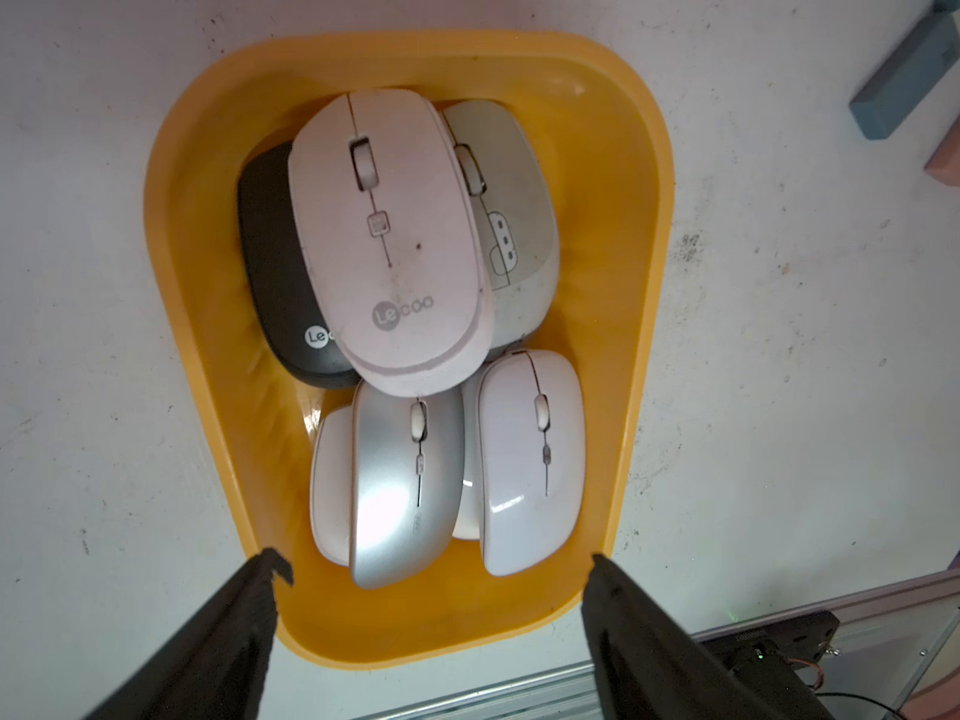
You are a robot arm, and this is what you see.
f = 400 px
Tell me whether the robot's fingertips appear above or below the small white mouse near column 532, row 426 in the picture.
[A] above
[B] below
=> [B] below
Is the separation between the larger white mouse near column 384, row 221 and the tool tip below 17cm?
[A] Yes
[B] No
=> [A] Yes
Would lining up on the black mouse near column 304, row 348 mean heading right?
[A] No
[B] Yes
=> [A] No
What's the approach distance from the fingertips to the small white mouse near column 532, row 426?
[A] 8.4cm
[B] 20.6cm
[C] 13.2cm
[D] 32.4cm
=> [A] 8.4cm
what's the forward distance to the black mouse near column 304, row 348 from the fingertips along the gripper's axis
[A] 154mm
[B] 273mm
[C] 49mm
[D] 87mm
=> [D] 87mm
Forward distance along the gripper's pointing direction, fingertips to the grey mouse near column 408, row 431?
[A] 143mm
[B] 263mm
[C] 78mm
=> [C] 78mm
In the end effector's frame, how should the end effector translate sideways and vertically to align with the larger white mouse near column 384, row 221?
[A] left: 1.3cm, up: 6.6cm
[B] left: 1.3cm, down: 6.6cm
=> [A] left: 1.3cm, up: 6.6cm
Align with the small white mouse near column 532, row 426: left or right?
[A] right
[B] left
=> [A] right
